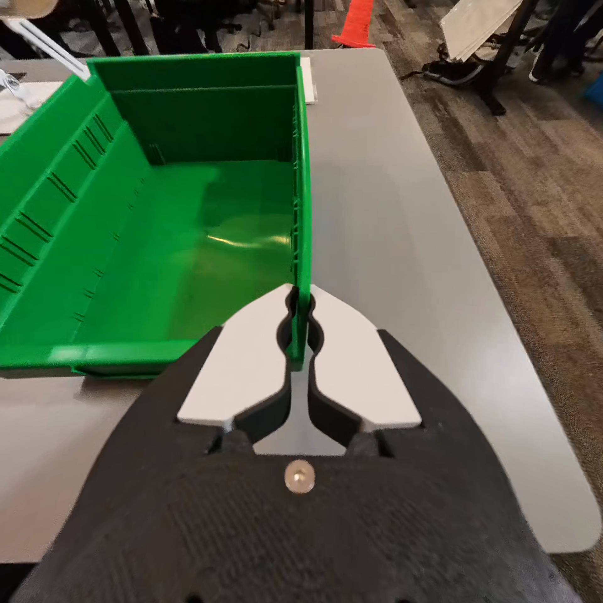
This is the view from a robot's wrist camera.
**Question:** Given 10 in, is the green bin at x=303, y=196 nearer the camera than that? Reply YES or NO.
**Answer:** YES

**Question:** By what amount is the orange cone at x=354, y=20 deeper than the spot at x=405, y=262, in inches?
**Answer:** 73.1 in

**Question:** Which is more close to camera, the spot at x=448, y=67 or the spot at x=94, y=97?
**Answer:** The spot at x=94, y=97

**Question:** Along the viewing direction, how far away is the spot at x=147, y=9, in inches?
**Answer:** 118.2 in

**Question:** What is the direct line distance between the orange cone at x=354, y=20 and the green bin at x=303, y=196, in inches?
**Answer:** 119.4 in

